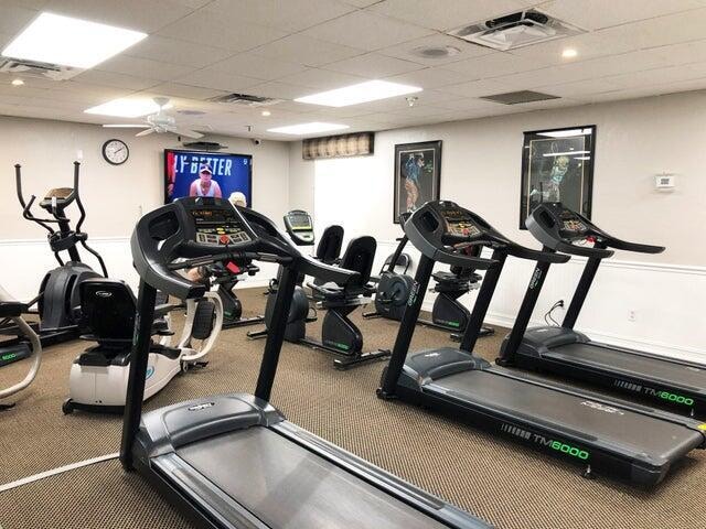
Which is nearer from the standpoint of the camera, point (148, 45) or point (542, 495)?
point (542, 495)

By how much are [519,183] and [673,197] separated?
169 cm

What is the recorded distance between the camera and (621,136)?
5602 millimetres

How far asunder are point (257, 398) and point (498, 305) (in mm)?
4384

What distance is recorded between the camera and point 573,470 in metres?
3.12

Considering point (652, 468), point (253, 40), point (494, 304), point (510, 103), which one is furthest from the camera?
point (494, 304)

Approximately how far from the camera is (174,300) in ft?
25.8

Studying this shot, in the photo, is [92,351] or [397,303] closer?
[92,351]

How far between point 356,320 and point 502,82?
3329 mm

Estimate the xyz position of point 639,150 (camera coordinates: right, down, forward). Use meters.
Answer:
(2.89, -1.15, 5.48)

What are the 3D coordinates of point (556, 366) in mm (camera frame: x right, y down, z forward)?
(1722, 864, 4598)

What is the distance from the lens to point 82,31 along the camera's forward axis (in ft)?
11.1

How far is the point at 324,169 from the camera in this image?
9.12 m

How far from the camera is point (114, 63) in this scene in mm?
4086

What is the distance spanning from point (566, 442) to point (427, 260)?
1.47 meters

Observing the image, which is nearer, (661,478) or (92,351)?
(661,478)

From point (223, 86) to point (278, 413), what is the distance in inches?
125

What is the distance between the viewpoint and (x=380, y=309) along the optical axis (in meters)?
6.99

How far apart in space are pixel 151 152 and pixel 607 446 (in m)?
7.40

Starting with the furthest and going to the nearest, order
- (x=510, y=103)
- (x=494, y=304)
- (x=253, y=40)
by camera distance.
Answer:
(x=494, y=304)
(x=510, y=103)
(x=253, y=40)

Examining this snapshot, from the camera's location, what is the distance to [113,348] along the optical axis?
3.75 meters

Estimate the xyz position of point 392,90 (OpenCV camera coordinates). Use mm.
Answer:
(370, -1643, 5137)

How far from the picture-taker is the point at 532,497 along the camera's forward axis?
282 cm
